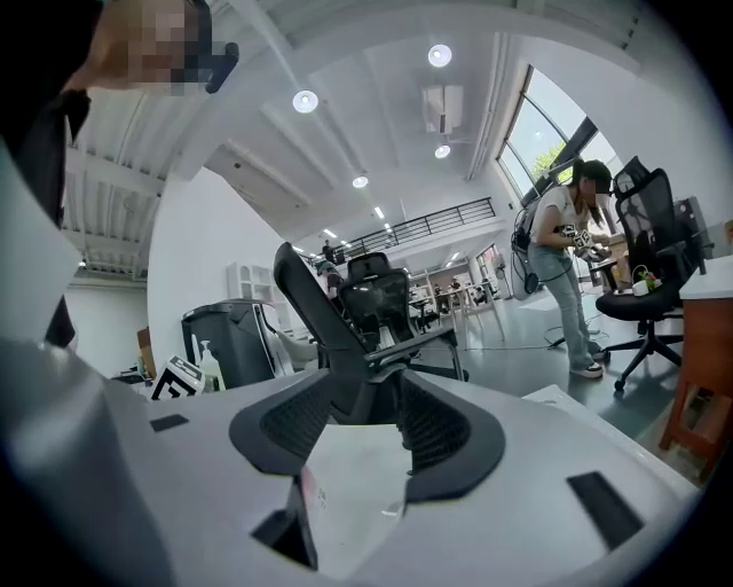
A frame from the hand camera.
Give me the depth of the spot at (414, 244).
Roughly 553.7 centimetres.
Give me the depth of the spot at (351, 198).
Roughly 611.3 centimetres.
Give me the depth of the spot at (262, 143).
Roughly 367.0 centimetres.
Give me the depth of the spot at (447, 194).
Roughly 532.6 centimetres.
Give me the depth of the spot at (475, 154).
Roughly 390.5 centimetres.
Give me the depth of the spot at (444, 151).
Roughly 405.3 centimetres.
